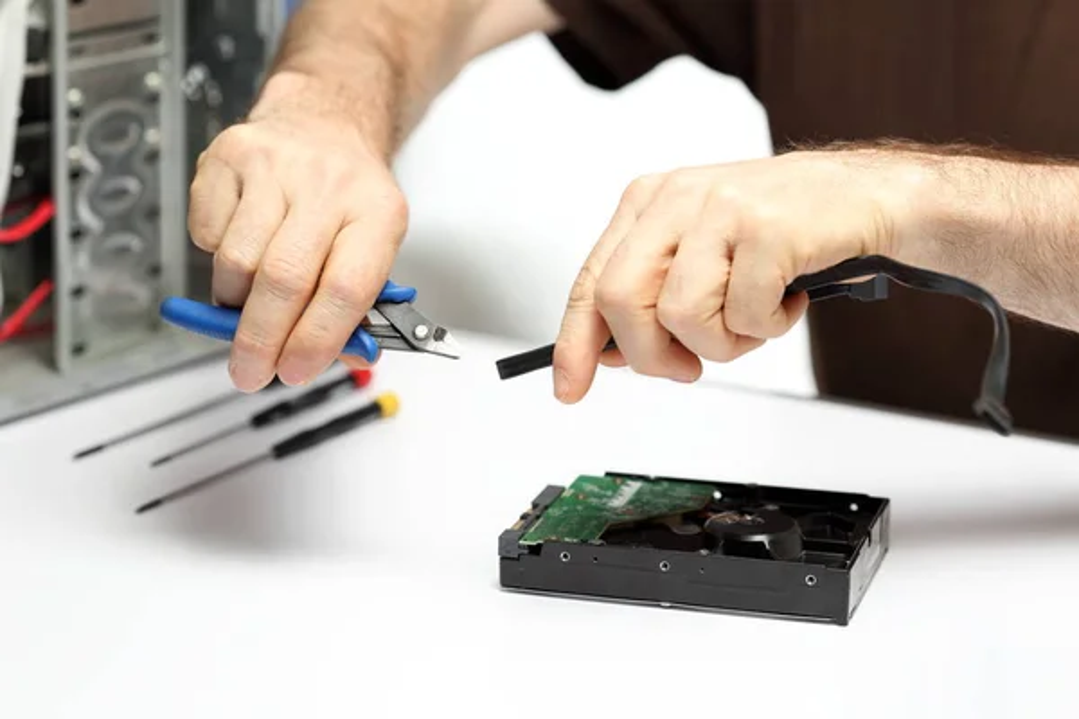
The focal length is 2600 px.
> Looking at this picture, how long is the hard drive metal casing @ (700, 567)? (in cm) Round it.
15
> What is the distance between the camera and the hard drive @ (700, 545)? (in cm) Round it.
105
> From end to end, how long is the hard drive @ (700, 545)? (in cm) Round it.
15
